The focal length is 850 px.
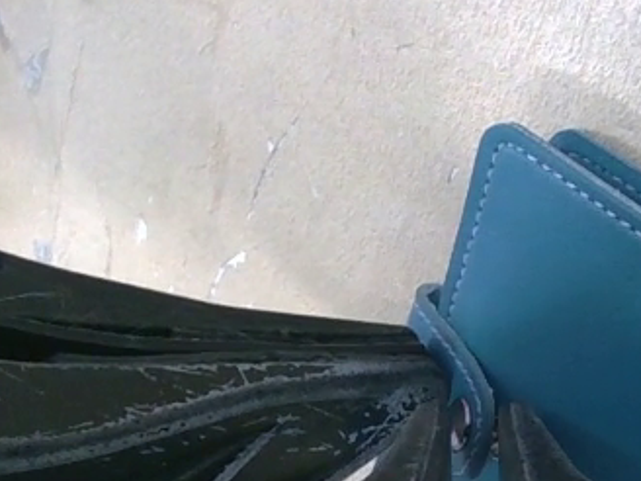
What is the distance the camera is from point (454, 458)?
0.15 metres

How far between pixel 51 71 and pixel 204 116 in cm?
9.8

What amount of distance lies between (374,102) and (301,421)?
0.263 ft

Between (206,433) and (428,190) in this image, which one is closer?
(206,433)

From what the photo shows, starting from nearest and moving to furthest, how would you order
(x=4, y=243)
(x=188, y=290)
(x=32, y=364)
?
1. (x=32, y=364)
2. (x=188, y=290)
3. (x=4, y=243)

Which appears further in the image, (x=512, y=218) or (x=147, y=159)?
(x=147, y=159)

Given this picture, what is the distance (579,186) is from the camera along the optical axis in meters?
0.13

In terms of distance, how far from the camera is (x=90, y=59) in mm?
297

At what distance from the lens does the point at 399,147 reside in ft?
0.61

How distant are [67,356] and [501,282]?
0.227 ft

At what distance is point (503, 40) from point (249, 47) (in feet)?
0.28

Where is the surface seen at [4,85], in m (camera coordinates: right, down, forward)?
(-0.117, -0.058, 0.358)

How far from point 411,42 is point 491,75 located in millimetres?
23

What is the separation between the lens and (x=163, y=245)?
0.910 ft

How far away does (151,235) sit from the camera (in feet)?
0.93

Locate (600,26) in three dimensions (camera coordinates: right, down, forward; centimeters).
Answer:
(4.8, -3.7, 14.3)

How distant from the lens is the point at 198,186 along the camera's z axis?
0.26m

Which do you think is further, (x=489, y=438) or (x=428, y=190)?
(x=428, y=190)

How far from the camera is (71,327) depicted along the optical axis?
5.11 inches

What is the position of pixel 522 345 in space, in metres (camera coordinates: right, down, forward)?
(0.035, 0.018, 0.143)

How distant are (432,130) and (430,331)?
0.145 feet

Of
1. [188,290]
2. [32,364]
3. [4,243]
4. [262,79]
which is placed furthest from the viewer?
[4,243]

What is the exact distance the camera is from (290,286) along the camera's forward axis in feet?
0.74
